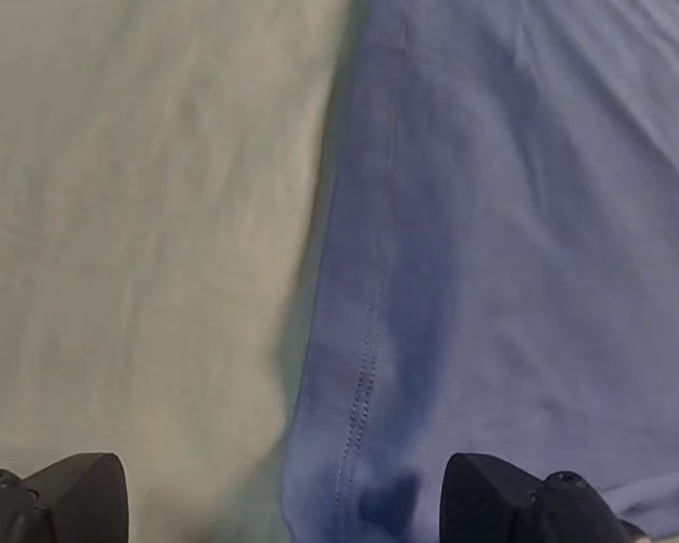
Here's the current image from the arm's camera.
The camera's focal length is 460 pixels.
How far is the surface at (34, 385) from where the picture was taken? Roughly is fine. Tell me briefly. Around 11cm.
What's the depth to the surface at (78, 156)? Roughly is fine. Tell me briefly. The depth is 13cm.
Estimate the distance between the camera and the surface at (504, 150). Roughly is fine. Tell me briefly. Somewhere near 17cm.
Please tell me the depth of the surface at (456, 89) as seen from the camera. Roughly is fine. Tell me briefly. It's 17cm away.
